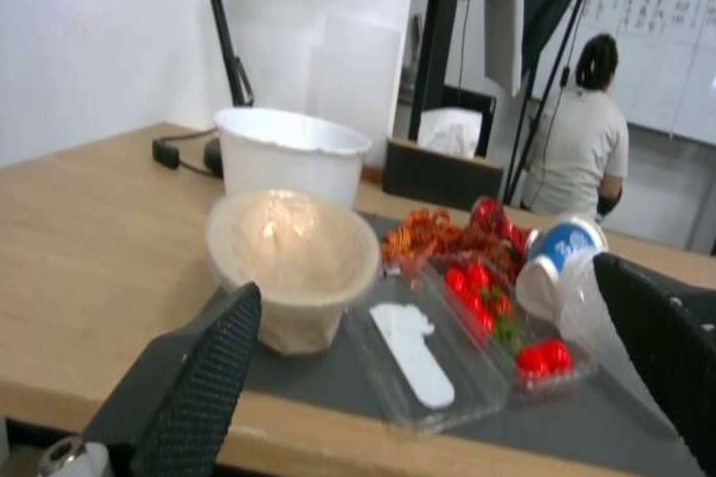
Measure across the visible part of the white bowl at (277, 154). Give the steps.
Physical span ≈ 18.0 cm
Edges: (221, 149), (361, 162)
Span in the image = √((361 - 221)² + (162 - 149)²) = 141 px
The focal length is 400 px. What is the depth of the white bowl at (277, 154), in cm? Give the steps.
Distance = focal length × physical span / span in the image = 400 × 18.0 / 141 = 51.1 cm
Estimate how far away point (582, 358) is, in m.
0.411
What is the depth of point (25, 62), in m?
0.817
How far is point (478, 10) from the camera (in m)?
2.541
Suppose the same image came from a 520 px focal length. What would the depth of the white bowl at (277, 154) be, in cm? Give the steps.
Distance = focal length × physical span / span in the image = 520 × 18.0 / 141 = 66.4 cm
